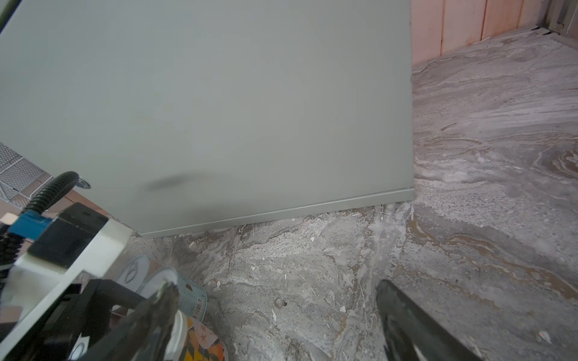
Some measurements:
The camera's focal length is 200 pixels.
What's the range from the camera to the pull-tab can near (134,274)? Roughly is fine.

30 centimetres

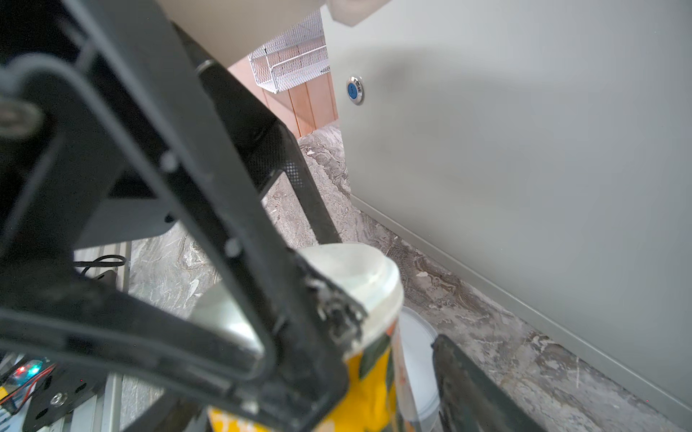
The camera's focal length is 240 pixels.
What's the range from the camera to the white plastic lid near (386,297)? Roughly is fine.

6 centimetres

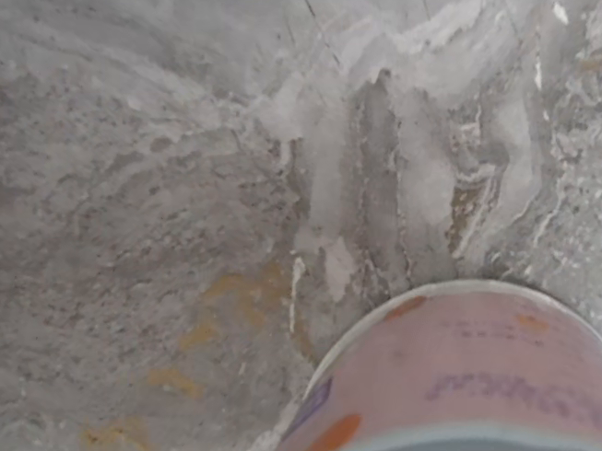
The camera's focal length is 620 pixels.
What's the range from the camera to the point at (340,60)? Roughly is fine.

13 centimetres

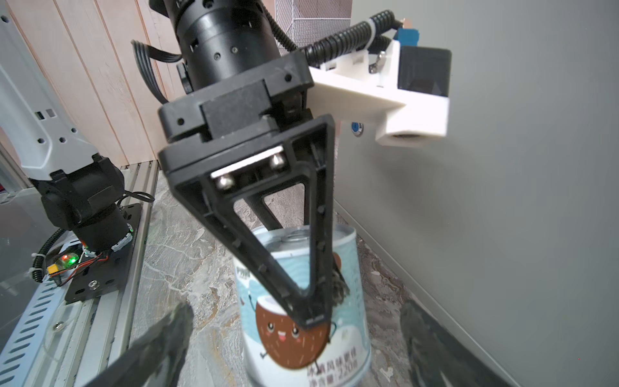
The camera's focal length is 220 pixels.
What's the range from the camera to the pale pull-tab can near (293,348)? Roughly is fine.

10 centimetres

